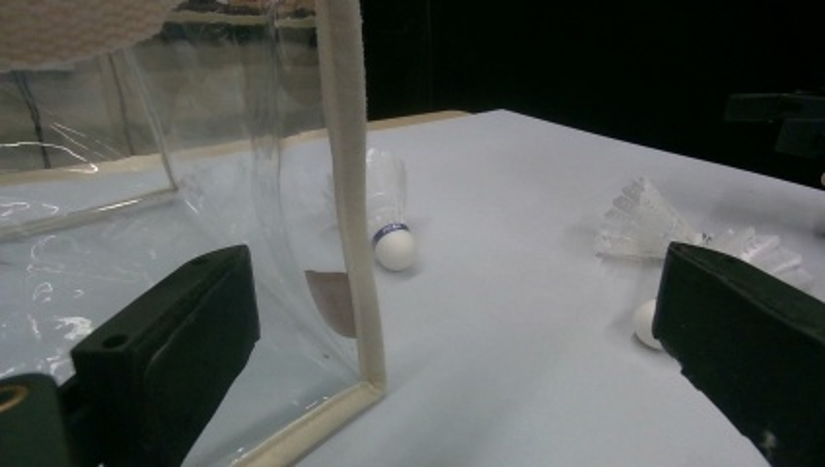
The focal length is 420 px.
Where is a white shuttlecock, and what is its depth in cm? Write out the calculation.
Location: (643, 224)
Edge pixels: (625, 255), (672, 206)
Apparent size = √((672 − 625)² + (255 − 206)²) = 68 px
Physical size ≈ 4.5 cm
Distance = focal length × physical size / apparent size = 420 × 4.5 / 68 = 27.8 cm
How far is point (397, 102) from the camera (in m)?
1.416
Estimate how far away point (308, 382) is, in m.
0.185
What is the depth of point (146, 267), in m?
0.252
